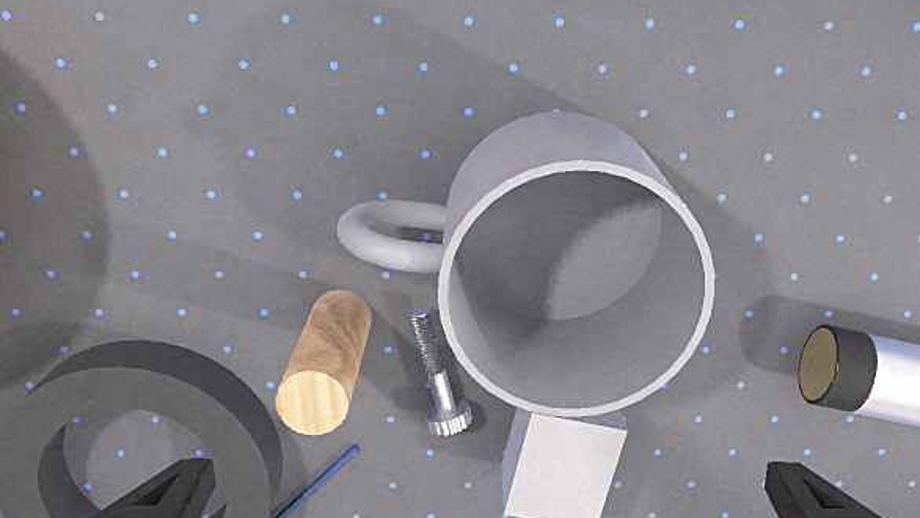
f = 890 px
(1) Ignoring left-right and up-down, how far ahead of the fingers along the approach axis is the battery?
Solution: 0.178 m.
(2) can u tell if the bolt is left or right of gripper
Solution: Left.
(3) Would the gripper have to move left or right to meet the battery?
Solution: Right.
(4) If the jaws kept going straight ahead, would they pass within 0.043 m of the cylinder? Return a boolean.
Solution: False
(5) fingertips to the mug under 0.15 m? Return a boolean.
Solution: False
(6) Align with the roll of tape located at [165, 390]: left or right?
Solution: Left.
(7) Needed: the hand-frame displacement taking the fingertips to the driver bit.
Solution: Left by 0.079 m, down by 0.140 m, forward by 0.202 m.
